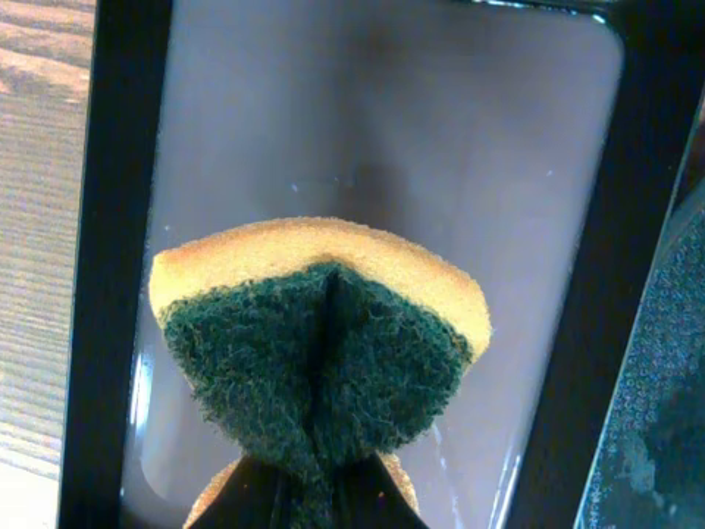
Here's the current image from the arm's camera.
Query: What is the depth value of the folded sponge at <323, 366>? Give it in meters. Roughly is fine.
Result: 0.08 meters
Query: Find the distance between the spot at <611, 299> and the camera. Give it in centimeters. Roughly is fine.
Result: 17 centimeters
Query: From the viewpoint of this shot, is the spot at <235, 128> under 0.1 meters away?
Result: no
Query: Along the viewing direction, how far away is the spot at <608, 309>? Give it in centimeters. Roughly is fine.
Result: 17 centimeters
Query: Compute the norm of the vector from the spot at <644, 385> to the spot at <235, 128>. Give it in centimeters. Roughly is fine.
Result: 19 centimeters
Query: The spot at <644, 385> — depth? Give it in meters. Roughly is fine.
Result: 0.20 meters
